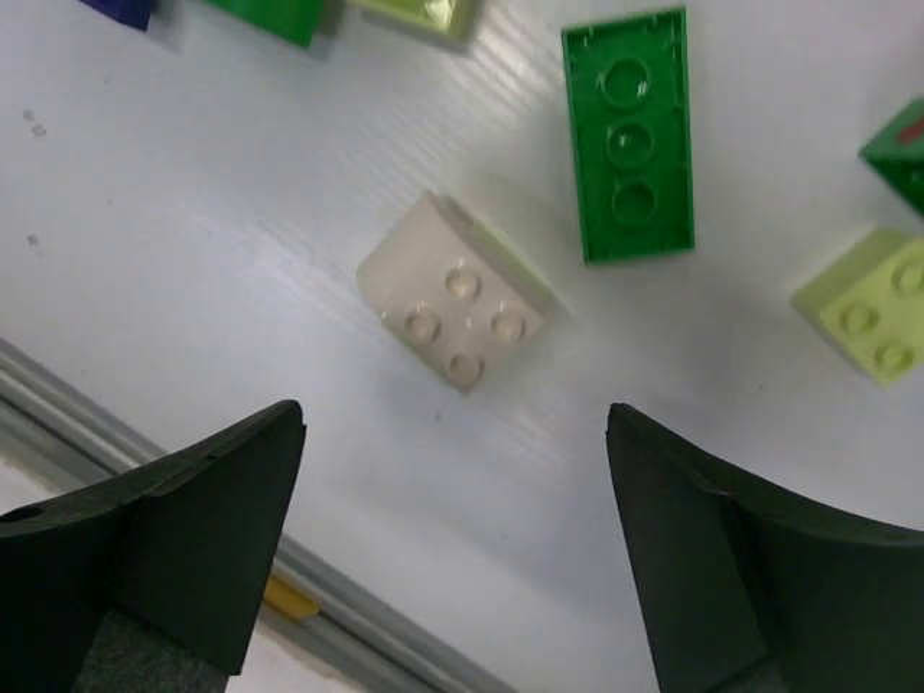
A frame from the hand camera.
Swiping the lime brick at pixel (x=864, y=302) toward the gripper: right or left, from the camera's view?
left
If a scanner bar swept this photo starting at its right side, which would it pass over sooner, the green brick at pixel (x=627, y=64) or the lime brick at pixel (x=864, y=302)?
the lime brick
Someone who gets it right says the green brick at pixel (x=627, y=64) is on which side of the gripper in the camera view, left or right?
right
